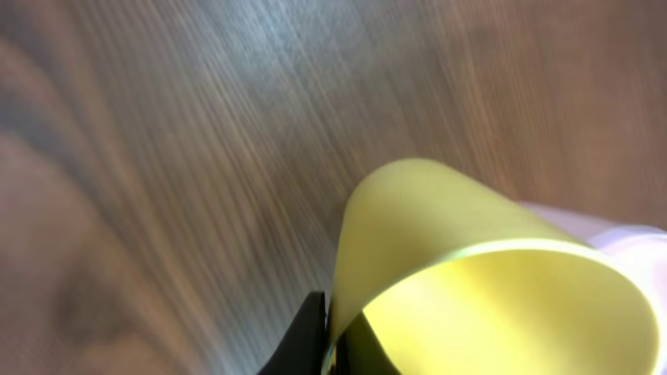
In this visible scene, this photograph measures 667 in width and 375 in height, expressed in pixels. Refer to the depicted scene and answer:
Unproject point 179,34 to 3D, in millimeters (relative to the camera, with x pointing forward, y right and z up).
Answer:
(171, -79, 78)

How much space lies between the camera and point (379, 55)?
186 mm

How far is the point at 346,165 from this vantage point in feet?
0.65

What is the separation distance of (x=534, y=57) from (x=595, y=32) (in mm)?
41

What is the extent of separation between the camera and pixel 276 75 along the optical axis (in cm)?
18.2

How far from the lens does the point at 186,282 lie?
202 mm

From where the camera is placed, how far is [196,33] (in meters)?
0.17

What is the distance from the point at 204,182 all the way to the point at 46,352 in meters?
0.14

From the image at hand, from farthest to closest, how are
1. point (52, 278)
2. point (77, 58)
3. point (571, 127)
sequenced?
point (571, 127)
point (52, 278)
point (77, 58)

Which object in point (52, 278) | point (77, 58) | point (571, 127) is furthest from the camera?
point (571, 127)

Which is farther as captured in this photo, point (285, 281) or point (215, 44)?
point (285, 281)

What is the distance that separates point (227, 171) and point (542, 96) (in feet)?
0.63

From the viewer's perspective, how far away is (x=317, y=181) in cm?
19.8

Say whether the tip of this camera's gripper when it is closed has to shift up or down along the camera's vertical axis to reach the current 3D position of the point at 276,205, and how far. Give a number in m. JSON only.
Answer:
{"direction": "up", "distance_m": 0.023}

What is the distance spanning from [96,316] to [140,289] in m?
0.03

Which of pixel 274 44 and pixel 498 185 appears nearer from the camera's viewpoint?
pixel 274 44

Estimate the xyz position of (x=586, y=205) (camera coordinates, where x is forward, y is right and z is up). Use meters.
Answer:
(0.226, 0.170, -0.012)

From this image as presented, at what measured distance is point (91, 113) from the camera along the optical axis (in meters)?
0.17

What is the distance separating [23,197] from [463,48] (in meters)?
0.26

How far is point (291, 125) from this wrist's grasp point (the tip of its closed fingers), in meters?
0.12

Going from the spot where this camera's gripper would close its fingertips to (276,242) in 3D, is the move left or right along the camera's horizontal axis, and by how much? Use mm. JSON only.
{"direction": "left", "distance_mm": 34}

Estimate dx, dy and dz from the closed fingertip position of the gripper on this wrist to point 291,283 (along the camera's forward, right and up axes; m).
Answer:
(0.116, -0.026, -0.026)

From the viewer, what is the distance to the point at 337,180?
7.87 inches

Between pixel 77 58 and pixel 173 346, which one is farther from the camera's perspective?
pixel 173 346

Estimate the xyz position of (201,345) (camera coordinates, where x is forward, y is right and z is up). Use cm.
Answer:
(21.4, -8.5, -10.0)

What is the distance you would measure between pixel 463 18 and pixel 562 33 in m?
0.06

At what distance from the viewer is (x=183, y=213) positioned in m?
0.19
